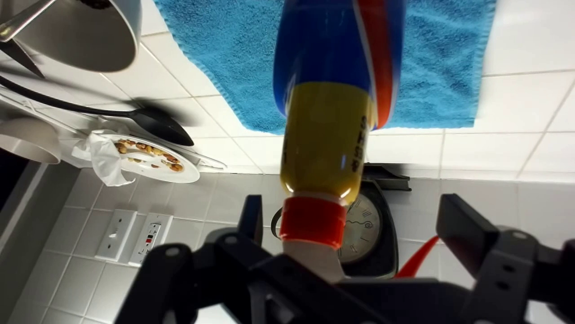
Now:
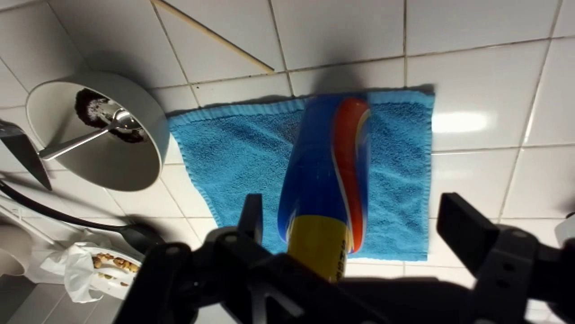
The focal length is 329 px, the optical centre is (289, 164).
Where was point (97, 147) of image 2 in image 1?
[62, 19]
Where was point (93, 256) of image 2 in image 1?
[115, 143]
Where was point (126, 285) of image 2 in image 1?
[157, 167]
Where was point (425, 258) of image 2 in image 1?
[471, 124]
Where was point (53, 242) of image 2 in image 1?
[75, 131]
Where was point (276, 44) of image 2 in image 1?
out of view
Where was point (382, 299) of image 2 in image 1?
on the gripper
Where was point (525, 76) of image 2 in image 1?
out of view
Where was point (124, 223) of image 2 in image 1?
[132, 107]
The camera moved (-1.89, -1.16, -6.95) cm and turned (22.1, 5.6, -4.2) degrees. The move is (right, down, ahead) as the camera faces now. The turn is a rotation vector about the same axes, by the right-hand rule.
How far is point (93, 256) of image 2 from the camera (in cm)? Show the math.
In image 1: (115, 143)
Lens distortion: small
Corrected for the turn = (115, 143) rotated by (-22.1, -5.6, 4.2) degrees = (59, 261)
Disparity in x = 59 - 93 = -34 px
Pixels from centre = 59 - 289 = -230 px
Depth = (focal length × move right - pixels from centre × move ahead) / disparity = (329 × (-1.89) - (-230) × (-6.95)) / (-34) = (-621.81 - 1598.5) / (-34) = -2220.31 / (-34) = 65.3 cm
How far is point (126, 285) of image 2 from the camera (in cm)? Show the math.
In image 1: (157, 167)
Lens distortion: small
Corrected for the turn = (157, 167) rotated by (-22.1, -5.6, 4.2) degrees = (100, 292)
Disparity in x = 100 - 126 = -26 px
Pixels from centre = 100 - 289 = -189 px
Depth = (focal length × move right - pixels from centre × move ahead) / disparity = (329 × (-1.89) - (-189) × (-6.95)) / (-26) = (-621.81 - 1313.55) / (-26) = -1935.36 / (-26) = 74.4 cm
